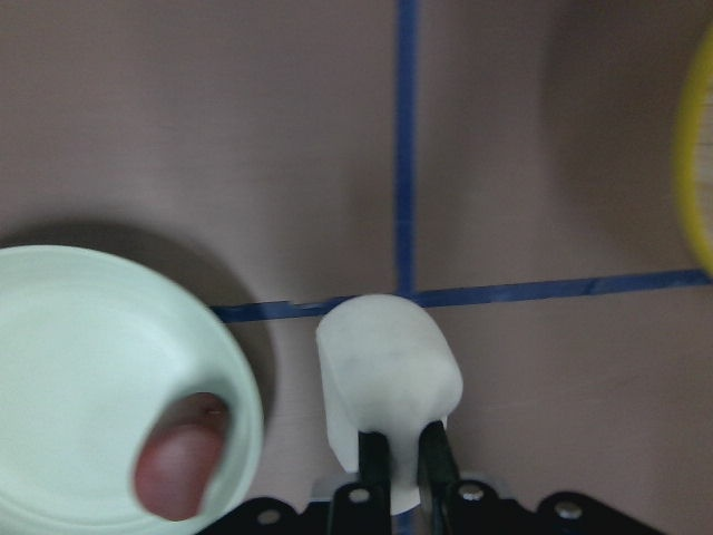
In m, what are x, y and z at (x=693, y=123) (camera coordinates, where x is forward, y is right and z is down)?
(0.250, 0.163, -0.071)

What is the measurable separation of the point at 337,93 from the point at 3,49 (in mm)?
154

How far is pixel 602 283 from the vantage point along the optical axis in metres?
0.283

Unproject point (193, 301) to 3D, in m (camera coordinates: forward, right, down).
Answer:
(0.247, -0.079, 0.015)

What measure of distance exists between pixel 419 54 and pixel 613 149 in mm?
110

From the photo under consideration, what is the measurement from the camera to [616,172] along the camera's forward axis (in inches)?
10.45

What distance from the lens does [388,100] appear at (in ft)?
0.820

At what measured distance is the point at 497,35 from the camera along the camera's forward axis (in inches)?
9.58

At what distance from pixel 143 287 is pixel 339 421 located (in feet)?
0.485

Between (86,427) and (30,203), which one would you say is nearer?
(30,203)

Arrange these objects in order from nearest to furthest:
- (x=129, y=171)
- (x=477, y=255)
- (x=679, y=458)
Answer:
(x=129, y=171), (x=477, y=255), (x=679, y=458)

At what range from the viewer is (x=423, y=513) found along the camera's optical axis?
0.455 feet

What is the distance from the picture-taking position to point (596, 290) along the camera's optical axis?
11.19 inches

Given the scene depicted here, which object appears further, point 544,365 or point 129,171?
point 544,365

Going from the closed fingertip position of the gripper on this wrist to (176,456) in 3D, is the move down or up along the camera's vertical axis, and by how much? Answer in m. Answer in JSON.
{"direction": "down", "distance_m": 0.034}

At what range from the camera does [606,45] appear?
0.247 m

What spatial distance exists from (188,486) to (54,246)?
0.132 m

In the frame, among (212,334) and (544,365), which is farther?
(544,365)

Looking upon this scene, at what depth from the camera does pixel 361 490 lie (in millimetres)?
114

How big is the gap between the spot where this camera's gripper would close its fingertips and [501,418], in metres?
0.164

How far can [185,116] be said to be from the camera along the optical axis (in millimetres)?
247

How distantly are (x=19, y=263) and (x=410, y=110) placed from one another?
200 mm

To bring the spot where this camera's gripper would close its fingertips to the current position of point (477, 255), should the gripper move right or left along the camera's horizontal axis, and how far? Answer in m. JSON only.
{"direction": "right", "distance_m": 0.050}

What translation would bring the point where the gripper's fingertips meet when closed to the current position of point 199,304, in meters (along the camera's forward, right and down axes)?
(0.087, -0.089, -0.041)

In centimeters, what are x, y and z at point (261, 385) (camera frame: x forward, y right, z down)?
(29.1, -5.5, 6.5)

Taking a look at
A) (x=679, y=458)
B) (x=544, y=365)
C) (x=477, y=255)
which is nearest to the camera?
(x=477, y=255)

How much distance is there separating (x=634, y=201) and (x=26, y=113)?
1.002 feet
